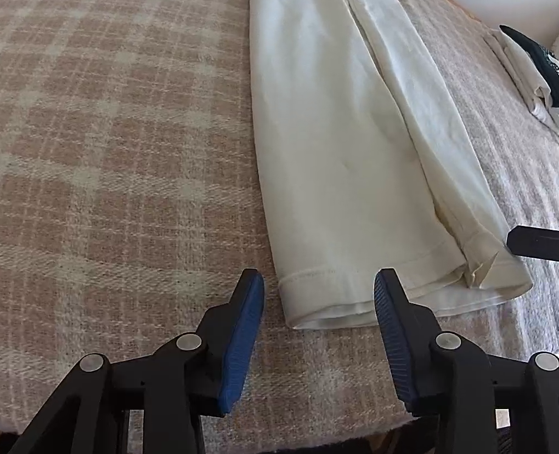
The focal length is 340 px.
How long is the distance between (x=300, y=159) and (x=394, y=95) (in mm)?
109

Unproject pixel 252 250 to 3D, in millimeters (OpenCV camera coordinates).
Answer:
(-12, 10, 141)

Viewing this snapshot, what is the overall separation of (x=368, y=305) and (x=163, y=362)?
9.4 centimetres

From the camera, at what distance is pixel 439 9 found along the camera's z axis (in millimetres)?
405

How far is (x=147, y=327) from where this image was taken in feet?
0.38

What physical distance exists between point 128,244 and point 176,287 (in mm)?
25

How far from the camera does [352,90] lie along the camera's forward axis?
0.677 feet

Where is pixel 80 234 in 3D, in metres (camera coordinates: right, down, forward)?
(-0.079, 0.005, 0.118)

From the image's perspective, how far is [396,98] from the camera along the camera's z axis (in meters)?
0.22

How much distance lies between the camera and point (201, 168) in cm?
14.8

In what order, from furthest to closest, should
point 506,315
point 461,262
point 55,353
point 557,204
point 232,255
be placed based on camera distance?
point 557,204, point 506,315, point 461,262, point 232,255, point 55,353

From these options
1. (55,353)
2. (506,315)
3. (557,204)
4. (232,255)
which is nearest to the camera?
(55,353)

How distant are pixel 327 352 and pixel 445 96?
230 mm

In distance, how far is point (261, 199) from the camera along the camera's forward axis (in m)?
0.15

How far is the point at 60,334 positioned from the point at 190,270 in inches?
2.33

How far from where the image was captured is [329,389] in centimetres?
12.7

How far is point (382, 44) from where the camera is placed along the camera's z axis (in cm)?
24.2

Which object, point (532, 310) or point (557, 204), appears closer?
point (532, 310)

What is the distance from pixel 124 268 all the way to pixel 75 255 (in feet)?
0.07

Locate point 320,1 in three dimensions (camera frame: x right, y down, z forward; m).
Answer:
(0.031, -0.196, 0.246)

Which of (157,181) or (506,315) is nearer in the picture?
(157,181)

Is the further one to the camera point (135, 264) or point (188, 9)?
point (188, 9)

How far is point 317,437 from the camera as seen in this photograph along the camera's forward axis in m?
0.12
